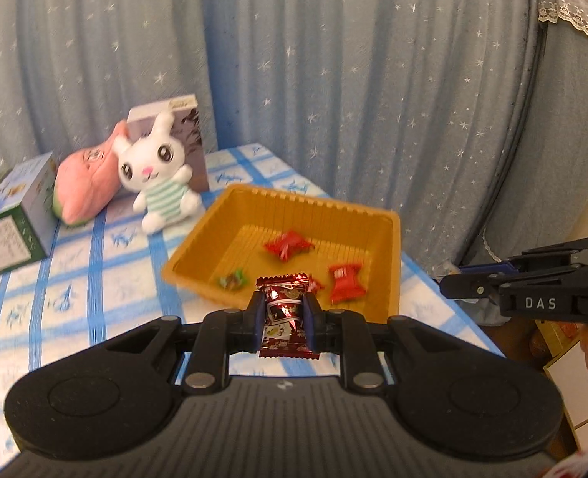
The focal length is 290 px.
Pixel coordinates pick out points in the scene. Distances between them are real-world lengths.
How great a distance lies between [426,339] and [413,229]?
126.3cm

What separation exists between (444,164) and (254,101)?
0.786 metres

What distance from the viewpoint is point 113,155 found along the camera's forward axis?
44.5 cm

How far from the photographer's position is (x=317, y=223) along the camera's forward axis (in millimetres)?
447

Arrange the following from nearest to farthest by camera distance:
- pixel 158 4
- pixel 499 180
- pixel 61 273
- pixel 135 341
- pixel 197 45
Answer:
pixel 135 341 → pixel 61 273 → pixel 158 4 → pixel 197 45 → pixel 499 180

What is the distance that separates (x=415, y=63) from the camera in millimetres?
714

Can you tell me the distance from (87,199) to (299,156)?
58.0 cm

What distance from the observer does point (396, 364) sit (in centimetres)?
8.0

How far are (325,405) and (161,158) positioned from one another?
453 millimetres

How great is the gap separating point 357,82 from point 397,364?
75.5cm

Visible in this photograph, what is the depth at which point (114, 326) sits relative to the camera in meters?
0.323

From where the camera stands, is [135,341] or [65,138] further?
[65,138]

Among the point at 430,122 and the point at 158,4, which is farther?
the point at 430,122

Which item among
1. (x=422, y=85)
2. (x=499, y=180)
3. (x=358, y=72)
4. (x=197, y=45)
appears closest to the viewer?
(x=197, y=45)

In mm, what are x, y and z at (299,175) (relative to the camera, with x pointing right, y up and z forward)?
(12, 139, 622)

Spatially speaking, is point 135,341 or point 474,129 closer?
point 135,341

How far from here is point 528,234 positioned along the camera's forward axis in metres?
0.835

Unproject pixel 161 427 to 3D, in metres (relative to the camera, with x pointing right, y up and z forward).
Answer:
(-0.026, -0.038, 0.043)

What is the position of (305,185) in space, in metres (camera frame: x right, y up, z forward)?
(0.023, 0.111, 0.591)

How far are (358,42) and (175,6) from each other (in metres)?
0.459

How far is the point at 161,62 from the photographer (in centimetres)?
51.0

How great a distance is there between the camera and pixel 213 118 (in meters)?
0.682

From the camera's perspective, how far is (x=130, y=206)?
0.525m
